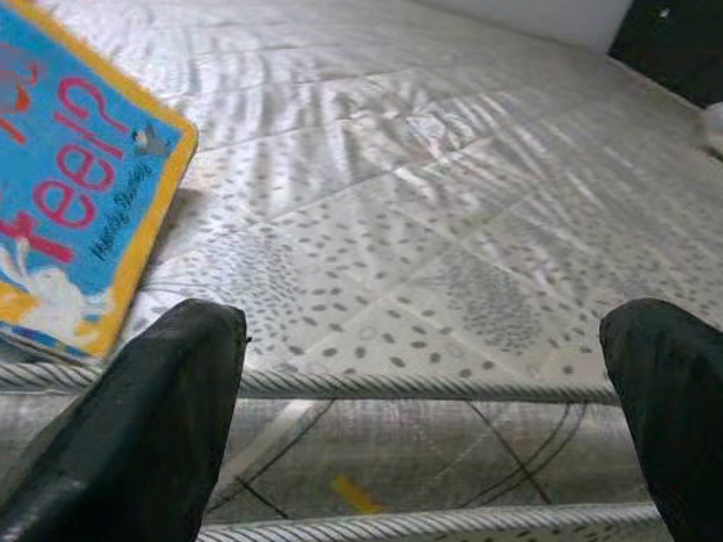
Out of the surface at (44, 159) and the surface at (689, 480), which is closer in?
surface at (689, 480)
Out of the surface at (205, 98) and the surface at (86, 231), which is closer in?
surface at (86, 231)
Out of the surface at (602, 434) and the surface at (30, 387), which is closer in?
surface at (30, 387)
